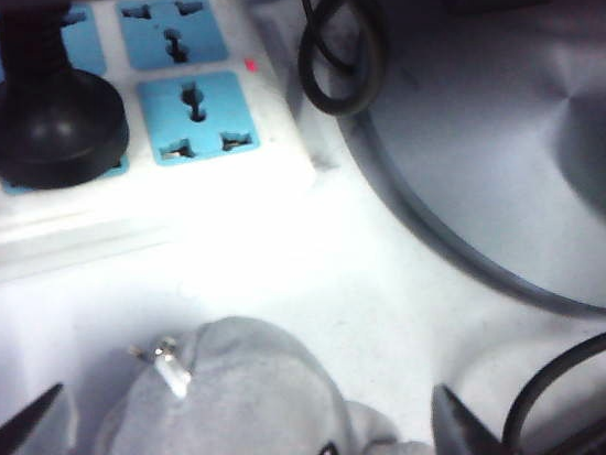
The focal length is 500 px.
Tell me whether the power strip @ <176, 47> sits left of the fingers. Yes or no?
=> yes
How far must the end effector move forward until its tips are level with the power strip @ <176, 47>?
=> Something like 119 mm.
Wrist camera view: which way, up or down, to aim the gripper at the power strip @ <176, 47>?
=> Move the hand up.
